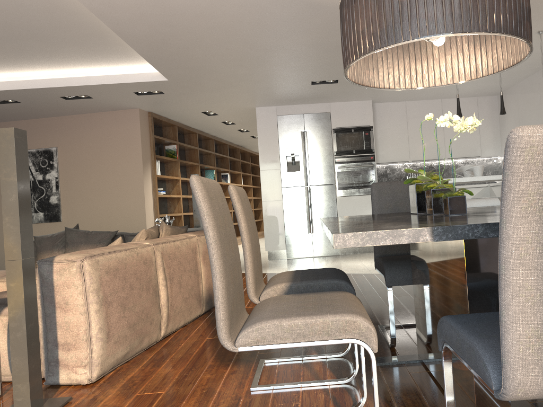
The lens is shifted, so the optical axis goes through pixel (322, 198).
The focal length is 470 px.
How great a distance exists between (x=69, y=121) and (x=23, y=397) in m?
6.23

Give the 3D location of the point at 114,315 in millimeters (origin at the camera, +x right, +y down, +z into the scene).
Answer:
(-1129, 633, 2530)

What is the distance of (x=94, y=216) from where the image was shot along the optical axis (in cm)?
720

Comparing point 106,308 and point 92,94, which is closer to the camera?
point 106,308

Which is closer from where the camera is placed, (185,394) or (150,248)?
(185,394)

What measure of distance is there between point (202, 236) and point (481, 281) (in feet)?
9.00

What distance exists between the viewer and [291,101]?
7353 mm

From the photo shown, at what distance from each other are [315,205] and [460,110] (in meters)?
3.31

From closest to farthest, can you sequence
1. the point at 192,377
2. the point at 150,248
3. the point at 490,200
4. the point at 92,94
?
the point at 192,377
the point at 150,248
the point at 490,200
the point at 92,94

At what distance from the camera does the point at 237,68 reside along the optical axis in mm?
5466

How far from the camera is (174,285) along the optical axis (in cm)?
323

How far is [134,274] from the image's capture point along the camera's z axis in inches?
109

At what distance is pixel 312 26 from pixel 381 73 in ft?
8.02

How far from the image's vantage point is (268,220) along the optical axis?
7577 millimetres

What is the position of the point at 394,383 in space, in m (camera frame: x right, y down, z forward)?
(0.33, 0.84, 2.13)

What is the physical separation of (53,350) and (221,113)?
5.96 metres

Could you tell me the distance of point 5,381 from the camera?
2.50m

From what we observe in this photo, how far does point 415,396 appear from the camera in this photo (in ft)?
6.48

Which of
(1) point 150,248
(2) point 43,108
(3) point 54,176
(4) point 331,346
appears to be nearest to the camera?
(4) point 331,346

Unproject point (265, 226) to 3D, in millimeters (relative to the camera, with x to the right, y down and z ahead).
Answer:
(-933, 441, 7575)

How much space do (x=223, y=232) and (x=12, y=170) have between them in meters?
1.14

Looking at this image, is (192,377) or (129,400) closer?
(129,400)

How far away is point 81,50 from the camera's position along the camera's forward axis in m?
5.05
